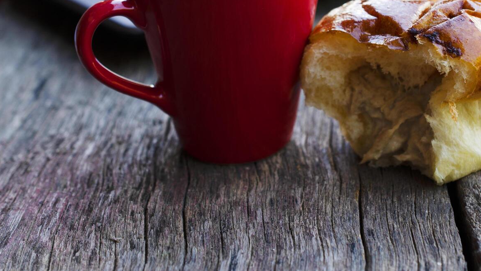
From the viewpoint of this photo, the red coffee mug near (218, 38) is 0.333 m away.
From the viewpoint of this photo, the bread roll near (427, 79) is 0.347 m away.
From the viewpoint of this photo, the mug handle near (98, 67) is 0.349 m away.
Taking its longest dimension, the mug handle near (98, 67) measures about 0.054 m.
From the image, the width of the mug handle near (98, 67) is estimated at 0.030 m.
